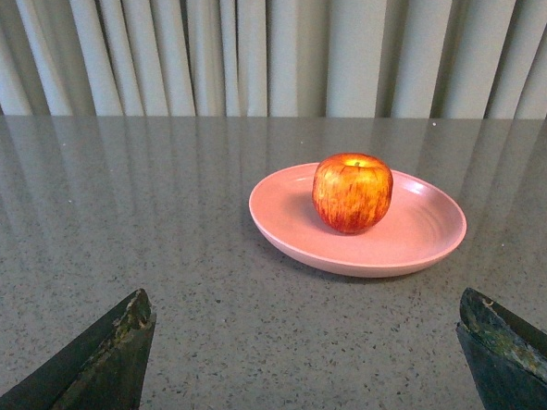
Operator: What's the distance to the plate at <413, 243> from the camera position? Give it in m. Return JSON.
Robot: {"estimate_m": 0.329}
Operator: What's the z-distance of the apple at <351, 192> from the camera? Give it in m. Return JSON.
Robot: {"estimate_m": 0.306}
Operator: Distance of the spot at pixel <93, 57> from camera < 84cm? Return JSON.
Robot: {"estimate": true}
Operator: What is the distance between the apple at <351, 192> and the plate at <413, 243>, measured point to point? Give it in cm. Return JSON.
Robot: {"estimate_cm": 7.8}
